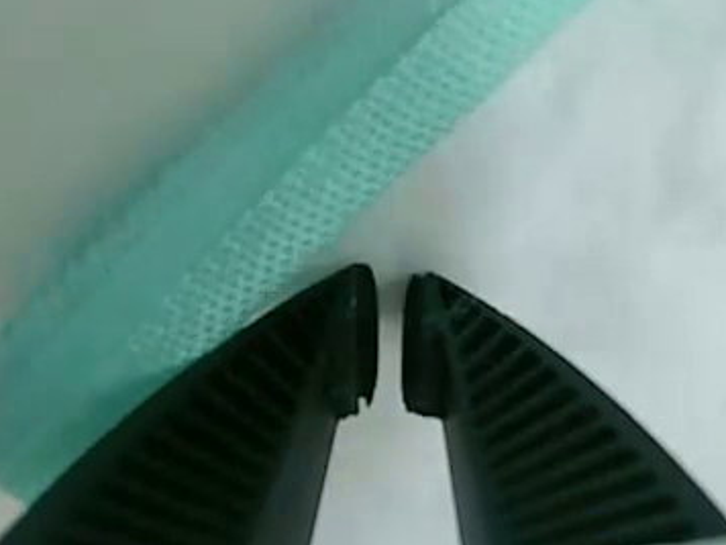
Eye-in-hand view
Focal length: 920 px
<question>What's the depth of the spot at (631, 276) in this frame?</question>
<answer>Roughly 5.5in.</answer>
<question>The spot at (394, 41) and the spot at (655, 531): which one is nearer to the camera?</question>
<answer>The spot at (655, 531) is nearer.</answer>
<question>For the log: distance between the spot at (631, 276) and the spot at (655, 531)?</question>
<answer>About 2.3in.</answer>
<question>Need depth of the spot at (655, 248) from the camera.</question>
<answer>It's about 5.4in away.</answer>
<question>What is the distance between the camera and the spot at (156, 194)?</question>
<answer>I'd estimate 5.1in.</answer>
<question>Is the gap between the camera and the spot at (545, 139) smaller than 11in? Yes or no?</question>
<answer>yes</answer>
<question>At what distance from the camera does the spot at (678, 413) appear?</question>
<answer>About 5.9in from the camera.</answer>
